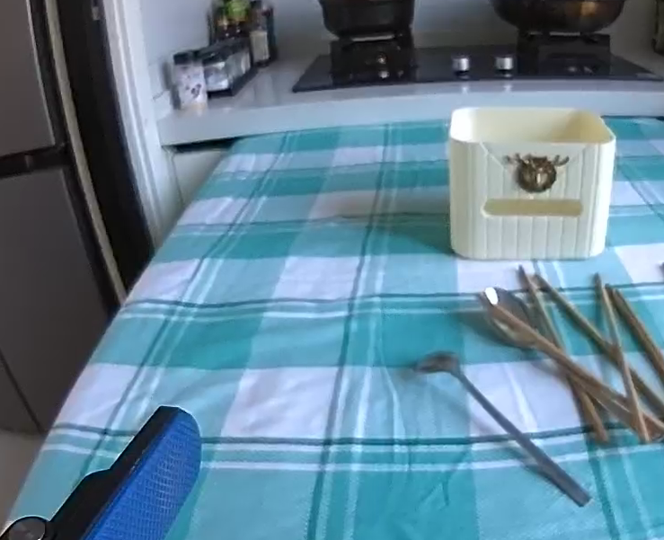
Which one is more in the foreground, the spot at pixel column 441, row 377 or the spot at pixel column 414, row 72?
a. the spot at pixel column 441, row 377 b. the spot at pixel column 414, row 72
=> a.
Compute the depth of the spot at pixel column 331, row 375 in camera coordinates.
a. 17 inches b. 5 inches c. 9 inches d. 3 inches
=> a.
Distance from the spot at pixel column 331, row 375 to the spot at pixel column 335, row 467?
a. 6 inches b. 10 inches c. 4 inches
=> c.
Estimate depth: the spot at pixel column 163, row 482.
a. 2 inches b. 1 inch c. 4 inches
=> c.
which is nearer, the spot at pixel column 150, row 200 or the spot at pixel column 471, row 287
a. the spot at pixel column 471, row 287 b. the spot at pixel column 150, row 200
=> a.
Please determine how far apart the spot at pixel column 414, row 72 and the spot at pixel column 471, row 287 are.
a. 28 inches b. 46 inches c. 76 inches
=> a.
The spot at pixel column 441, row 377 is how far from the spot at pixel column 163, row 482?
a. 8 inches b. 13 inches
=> b.
